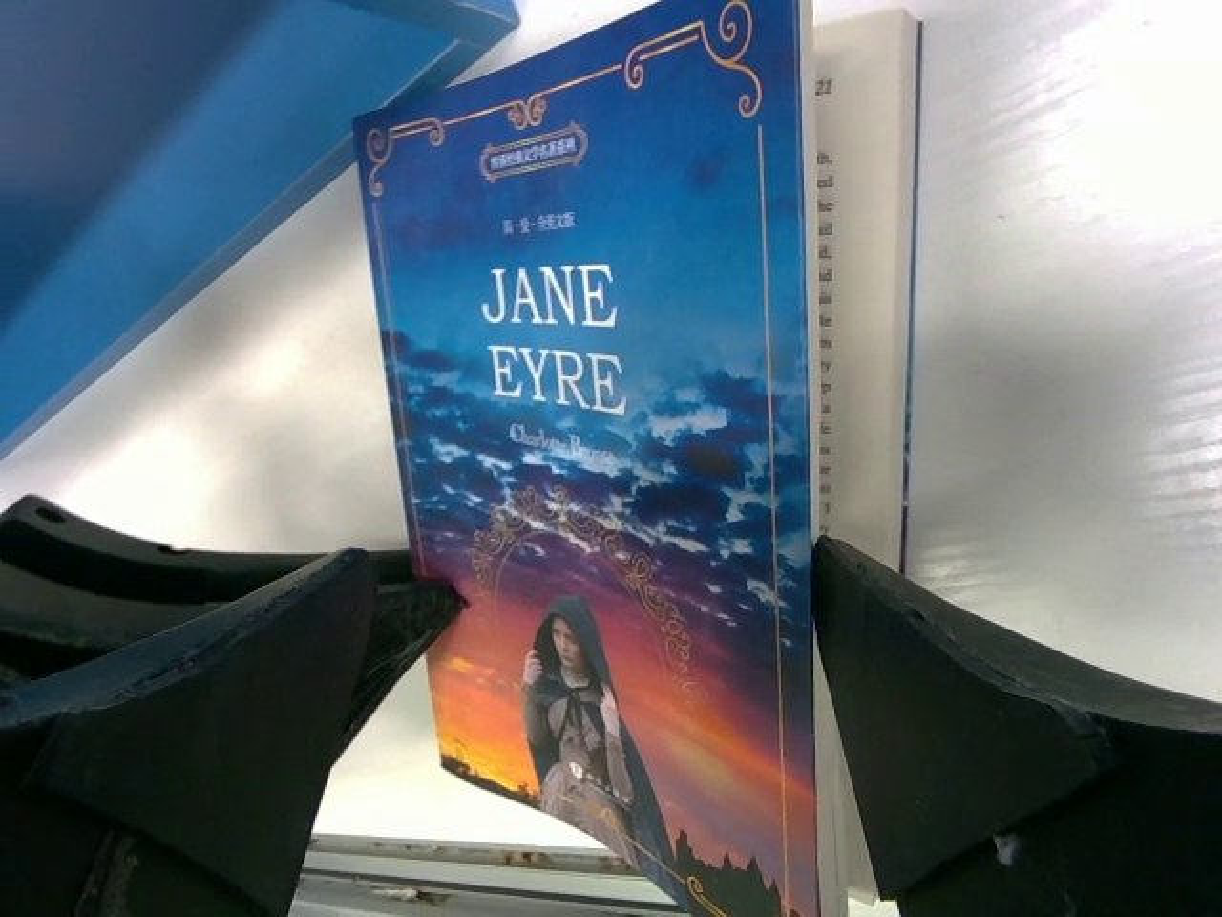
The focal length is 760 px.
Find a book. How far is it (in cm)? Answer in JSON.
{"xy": [587, 211], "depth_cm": 16.4}
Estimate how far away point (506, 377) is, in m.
0.194
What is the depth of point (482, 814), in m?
0.297
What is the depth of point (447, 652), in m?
0.241
